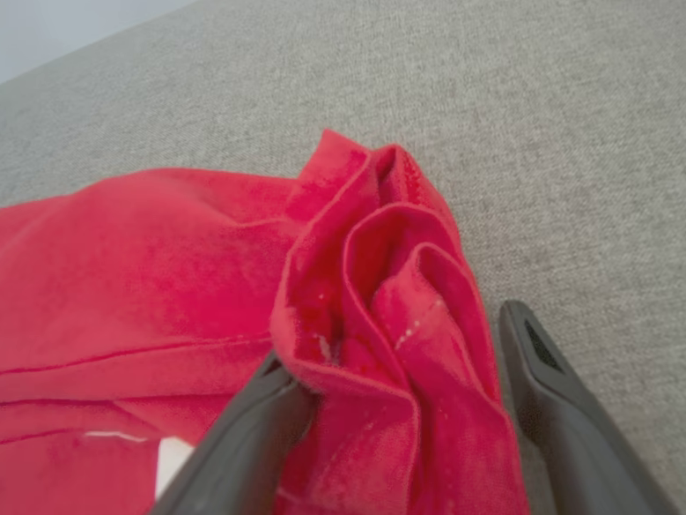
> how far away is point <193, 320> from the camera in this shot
Approximately 120 millimeters.
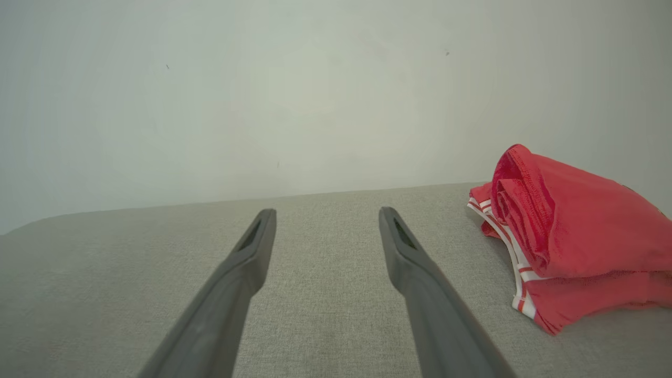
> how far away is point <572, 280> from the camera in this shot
Approximately 196 millimeters.
